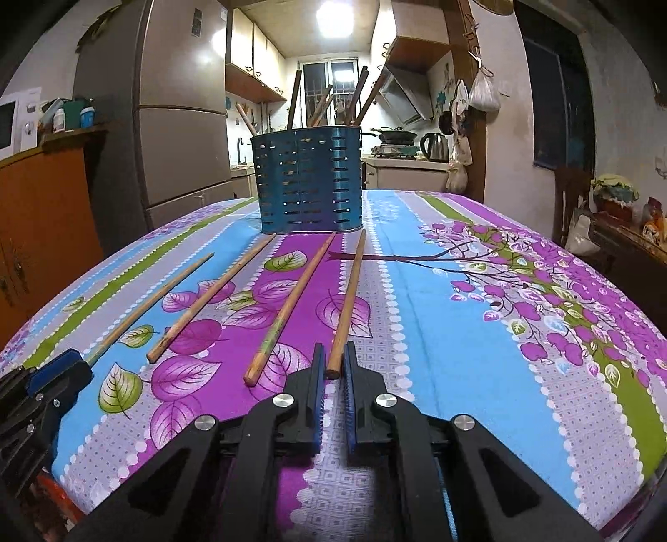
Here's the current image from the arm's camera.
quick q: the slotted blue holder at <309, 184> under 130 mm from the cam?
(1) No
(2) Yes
(1) No
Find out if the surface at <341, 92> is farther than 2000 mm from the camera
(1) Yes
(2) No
(1) Yes
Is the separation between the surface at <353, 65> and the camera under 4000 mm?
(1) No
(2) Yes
(2) Yes
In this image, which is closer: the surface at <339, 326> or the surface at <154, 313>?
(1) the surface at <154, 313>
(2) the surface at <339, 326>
(2) the surface at <339, 326>
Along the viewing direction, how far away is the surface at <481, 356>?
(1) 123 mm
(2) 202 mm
(1) 123 mm
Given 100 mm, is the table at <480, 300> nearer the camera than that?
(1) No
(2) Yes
(1) No
